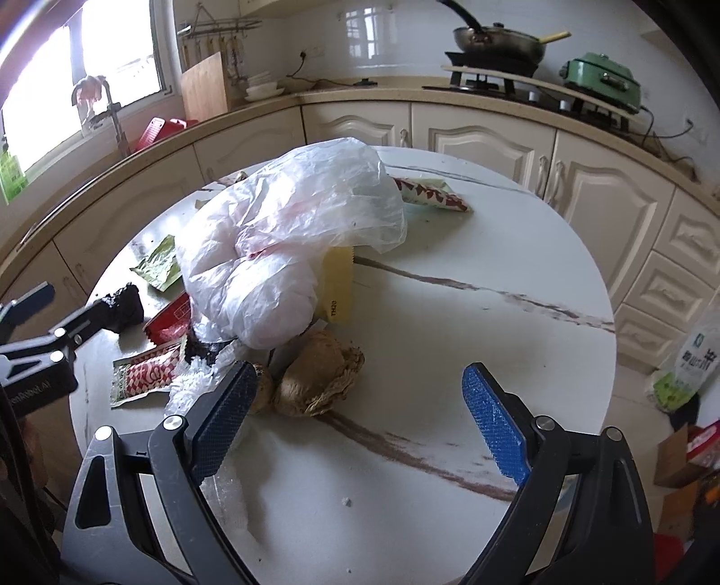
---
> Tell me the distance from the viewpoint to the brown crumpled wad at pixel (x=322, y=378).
116 millimeters
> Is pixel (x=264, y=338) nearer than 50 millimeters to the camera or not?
no
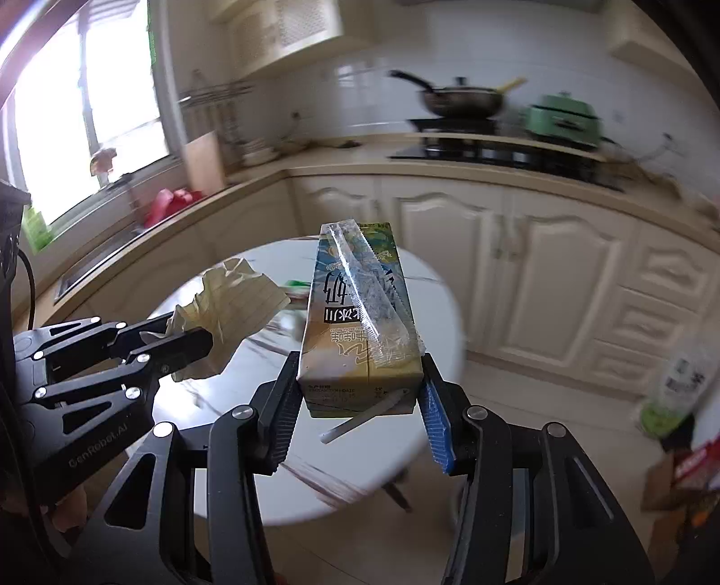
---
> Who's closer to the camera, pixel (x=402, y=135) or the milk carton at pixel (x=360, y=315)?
the milk carton at pixel (x=360, y=315)
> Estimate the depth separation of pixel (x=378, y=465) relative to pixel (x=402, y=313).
85 millimeters
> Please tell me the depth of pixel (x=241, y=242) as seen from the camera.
900 millimeters
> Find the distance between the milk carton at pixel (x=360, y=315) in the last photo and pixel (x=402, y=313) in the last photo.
18 millimeters
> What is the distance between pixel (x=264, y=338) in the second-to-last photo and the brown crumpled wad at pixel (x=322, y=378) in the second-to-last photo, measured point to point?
30 millimeters
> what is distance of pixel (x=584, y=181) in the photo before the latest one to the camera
487 millimeters
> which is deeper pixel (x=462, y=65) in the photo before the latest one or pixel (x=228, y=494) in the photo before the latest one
pixel (x=462, y=65) in the photo before the latest one
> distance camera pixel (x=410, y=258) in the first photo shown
201 millimeters
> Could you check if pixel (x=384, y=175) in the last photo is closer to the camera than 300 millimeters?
no
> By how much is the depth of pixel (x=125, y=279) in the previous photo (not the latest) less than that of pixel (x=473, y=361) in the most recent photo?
803 millimeters
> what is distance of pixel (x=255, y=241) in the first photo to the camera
122 millimeters
